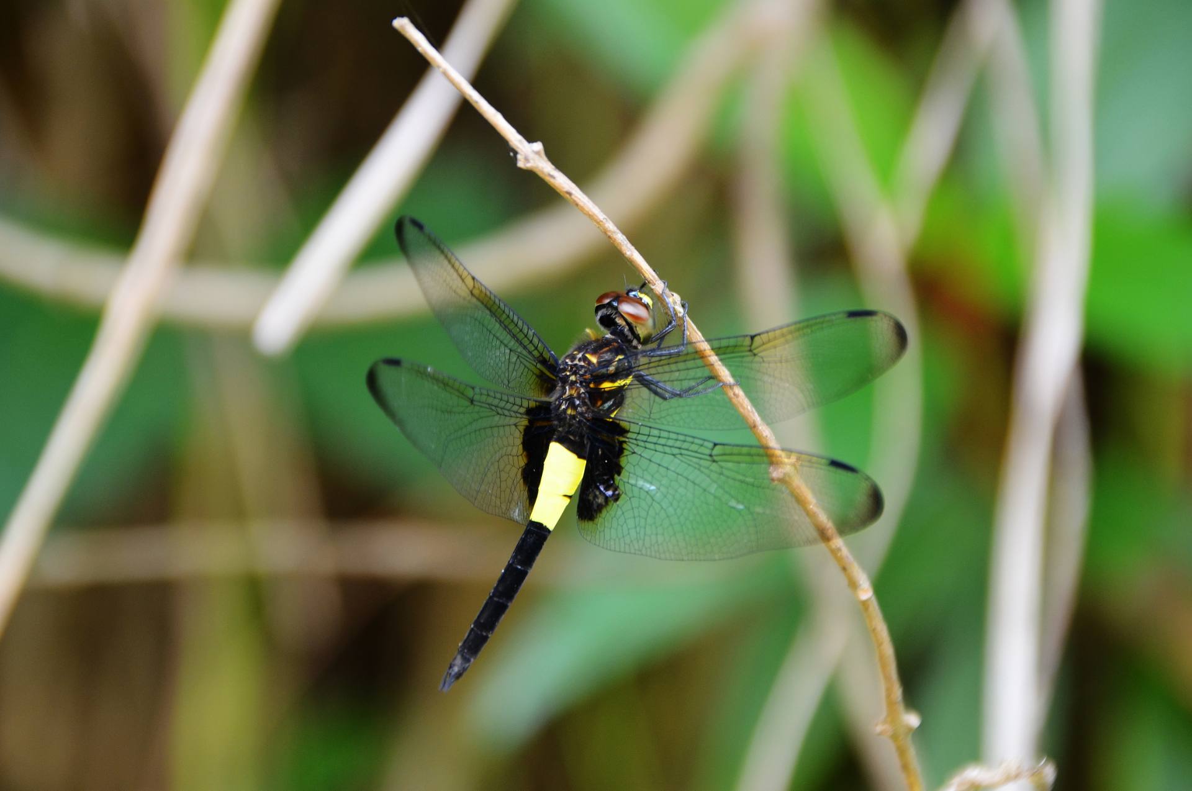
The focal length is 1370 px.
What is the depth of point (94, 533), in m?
0.188
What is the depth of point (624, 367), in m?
0.144
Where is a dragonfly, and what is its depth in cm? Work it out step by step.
Pixel: (625, 426)
Opposite edges: (377, 403), (878, 488)
Size in pixels = √((878 − 377)² + (488 − 403)²) = 508 px
Physical size ≈ 5.3 cm
Depth = focal length × physical size / size in pixels = 1370 × 5.3 / 508 = 14.3 cm
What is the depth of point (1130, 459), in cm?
17.7
